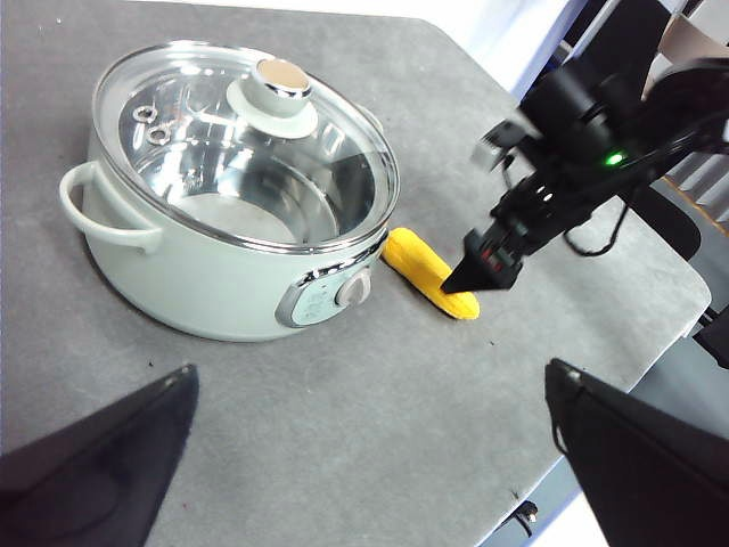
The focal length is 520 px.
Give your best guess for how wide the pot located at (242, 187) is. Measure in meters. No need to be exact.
0.22
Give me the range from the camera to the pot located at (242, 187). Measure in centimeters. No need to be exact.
53
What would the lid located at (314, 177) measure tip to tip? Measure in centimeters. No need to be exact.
24
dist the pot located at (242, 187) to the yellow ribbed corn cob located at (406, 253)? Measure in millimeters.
186
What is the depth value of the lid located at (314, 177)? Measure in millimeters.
516
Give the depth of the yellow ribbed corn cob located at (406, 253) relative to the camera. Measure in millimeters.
566
